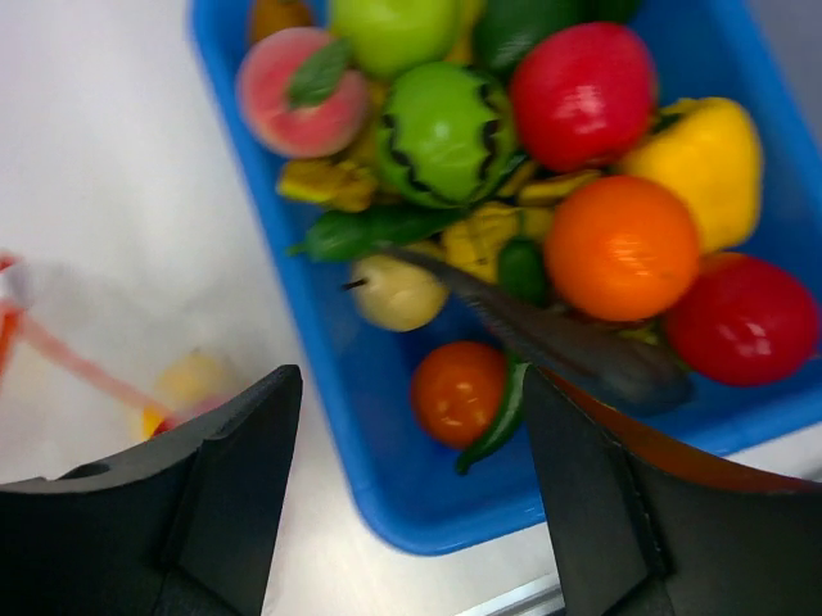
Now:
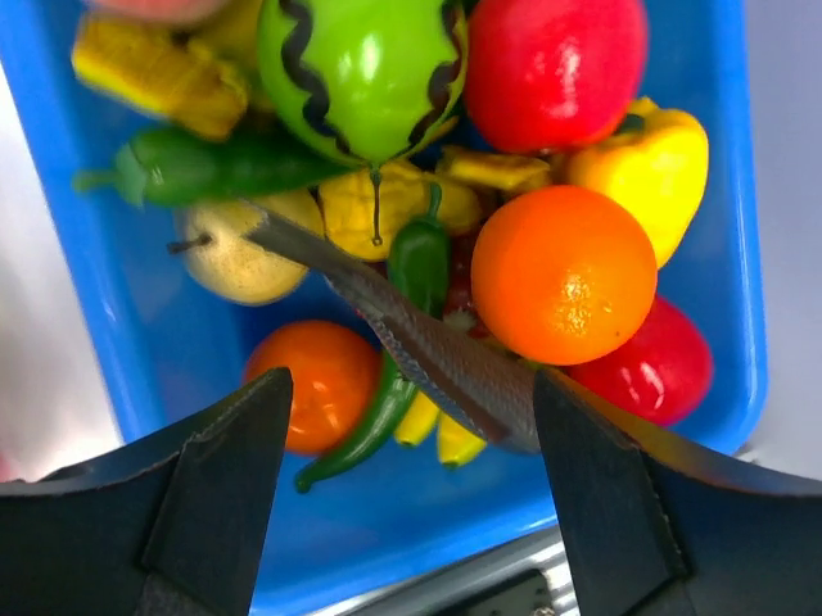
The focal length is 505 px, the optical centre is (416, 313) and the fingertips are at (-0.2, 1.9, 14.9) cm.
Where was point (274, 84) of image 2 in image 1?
[388, 169]
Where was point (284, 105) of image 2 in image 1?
[395, 180]
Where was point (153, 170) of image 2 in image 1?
[328, 239]
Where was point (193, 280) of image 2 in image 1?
[363, 317]
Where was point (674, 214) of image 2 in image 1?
[726, 180]
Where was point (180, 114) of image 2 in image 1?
[336, 200]
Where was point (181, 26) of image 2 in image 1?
[331, 153]
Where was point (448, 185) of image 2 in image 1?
[531, 210]
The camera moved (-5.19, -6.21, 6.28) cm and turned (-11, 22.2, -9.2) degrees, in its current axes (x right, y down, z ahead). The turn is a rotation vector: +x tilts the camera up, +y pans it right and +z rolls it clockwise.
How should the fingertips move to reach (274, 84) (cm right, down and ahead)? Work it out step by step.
In image 1: (388, 169)
Lens distortion: small
Without the rotation = (388, 169) rotated by (11, -22.2, 9.2) degrees = (203, 14)
Shift in x = 203 - 274 = -71 px
Pixels from centre = 203 - 416 = -213 px
Depth = (focal length * move right - pixels from centre * move ahead) / shift = (505 * (-5.19) - (-213) * 6.28) / (-71) = (-2620.95 - (-1337.64)) / (-71) = -1283.31 / (-71) = 18.1 cm
Right of the camera = (x - centre x) * depth / focal length = (274 - 416) * 18.1 / 505 = -5.1 cm
Down from the camera = (y - centre y) * depth / focal length = (84 - 313) * 18.1 / 505 = -8.2 cm
Offset = (right, down, depth) - fingertips = (-5.1, -8.2, 18.1) - (-0.2, 1.9, 14.9) = (-4.9, -10.1, 3.2) cm
Between the fingers? no
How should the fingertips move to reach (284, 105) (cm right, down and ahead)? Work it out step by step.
In image 1: (395, 180)
Lens distortion: small
Without the rotation = (395, 180) rotated by (11, -22.2, 9.2) degrees = (211, 31)
Shift in y = 31 - 105 = -74 px
Pixels from centre = 31 - 313 = -282 px
Depth = (focal length * move down - pixels from centre * move ahead) / shift = (505 * (-6.21) - (-282) * 6.28) / (-74) = (-3136.05 - (-1770.96)) / (-74) = -1365.09 / (-74) = 18.4 cm
Right of the camera = (x - centre x) * depth / focal length = (284 - 416) * 18.4 / 505 = -4.8 cm
Down from the camera = (y - centre y) * depth / focal length = (105 - 313) * 18.4 / 505 = -7.6 cm
Offset = (right, down, depth) - fingertips = (-4.8, -7.6, 18.4) - (-0.2, 1.9, 14.9) = (-4.6, -9.5, 3.5) cm
Between the fingers? no
